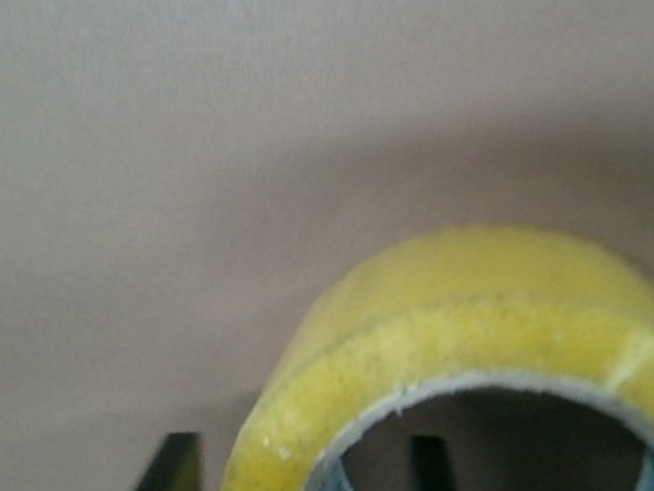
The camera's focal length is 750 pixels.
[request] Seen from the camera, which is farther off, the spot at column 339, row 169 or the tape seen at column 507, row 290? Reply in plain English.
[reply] Of the pair the spot at column 339, row 169 and the tape seen at column 507, row 290, the one farther out is the spot at column 339, row 169.
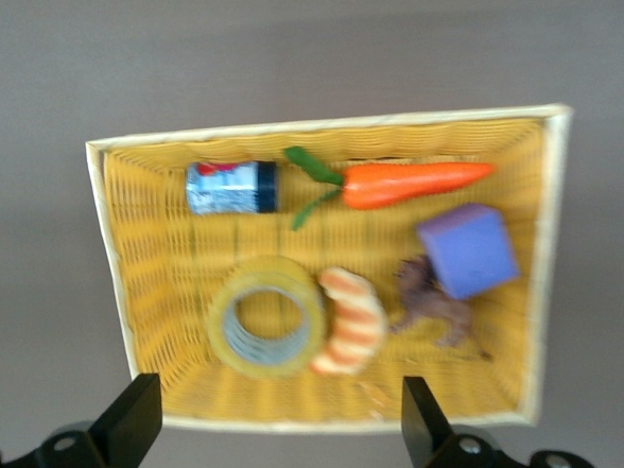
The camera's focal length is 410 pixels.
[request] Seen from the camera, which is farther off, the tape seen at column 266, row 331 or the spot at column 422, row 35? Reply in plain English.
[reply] Of the pair the tape seen at column 266, row 331 and the spot at column 422, row 35, the one farther out is the tape seen at column 266, row 331.
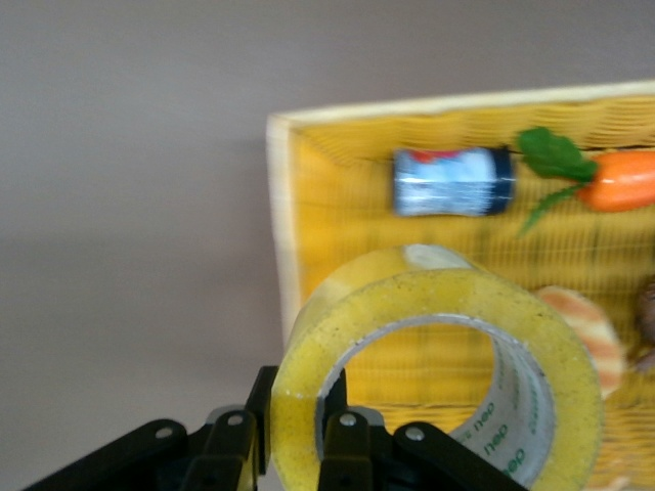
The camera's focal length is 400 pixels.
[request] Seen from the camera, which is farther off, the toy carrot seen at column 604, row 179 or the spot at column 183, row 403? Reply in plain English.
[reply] Of the pair the toy carrot seen at column 604, row 179 and the spot at column 183, row 403, the one farther out is the spot at column 183, row 403.
